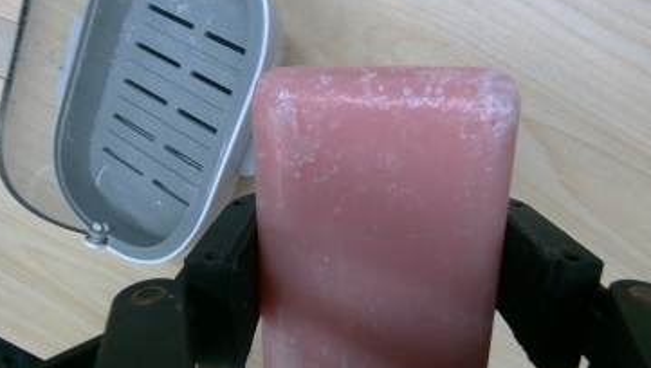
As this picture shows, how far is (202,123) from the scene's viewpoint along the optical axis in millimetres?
164

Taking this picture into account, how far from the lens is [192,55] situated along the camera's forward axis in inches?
6.40

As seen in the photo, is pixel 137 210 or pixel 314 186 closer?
pixel 314 186

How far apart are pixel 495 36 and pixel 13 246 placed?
0.919ft

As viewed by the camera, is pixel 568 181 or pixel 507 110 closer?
pixel 507 110

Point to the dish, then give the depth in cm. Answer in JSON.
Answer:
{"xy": [141, 116], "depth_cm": 17.4}

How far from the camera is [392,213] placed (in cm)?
7.6

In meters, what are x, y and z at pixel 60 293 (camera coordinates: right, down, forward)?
(-0.155, 0.064, 0.232)

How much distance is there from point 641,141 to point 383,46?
0.128 metres

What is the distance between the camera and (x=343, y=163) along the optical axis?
0.244 feet

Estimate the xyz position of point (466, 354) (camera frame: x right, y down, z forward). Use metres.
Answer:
(0.030, 0.036, 0.081)

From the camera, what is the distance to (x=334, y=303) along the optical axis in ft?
0.267

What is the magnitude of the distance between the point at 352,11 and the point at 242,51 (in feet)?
0.197

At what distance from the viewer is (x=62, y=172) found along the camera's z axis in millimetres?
175

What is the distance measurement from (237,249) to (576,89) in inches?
6.92

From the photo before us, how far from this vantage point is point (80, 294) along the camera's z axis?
0.758 ft

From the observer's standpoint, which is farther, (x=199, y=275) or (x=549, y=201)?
(x=549, y=201)

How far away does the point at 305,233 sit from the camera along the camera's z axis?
0.079 meters
